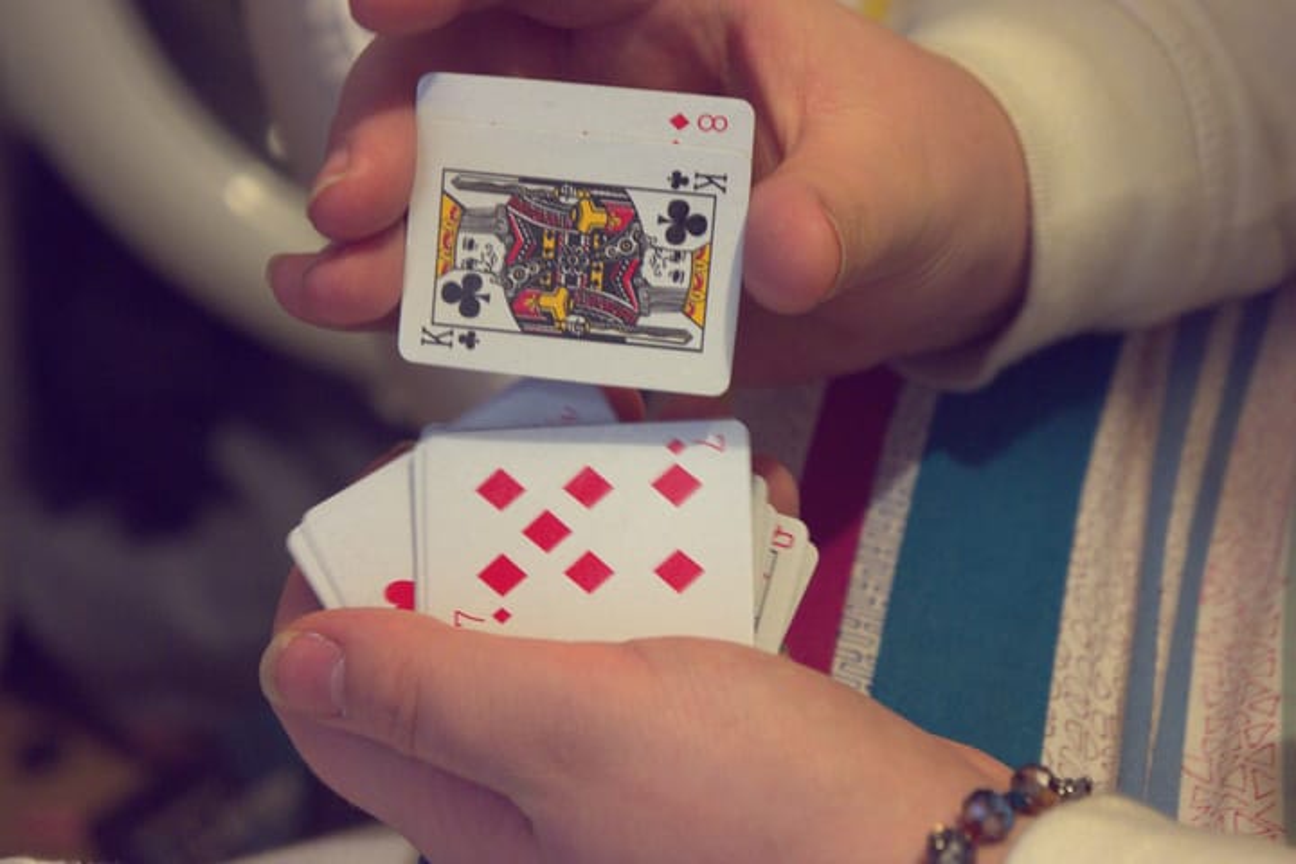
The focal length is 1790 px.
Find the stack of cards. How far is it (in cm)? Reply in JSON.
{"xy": [566, 526], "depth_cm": 33.2}
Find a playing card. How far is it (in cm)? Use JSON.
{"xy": [576, 233], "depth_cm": 34.1}
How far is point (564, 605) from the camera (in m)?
0.327
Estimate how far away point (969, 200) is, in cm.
35.5
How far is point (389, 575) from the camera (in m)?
0.328
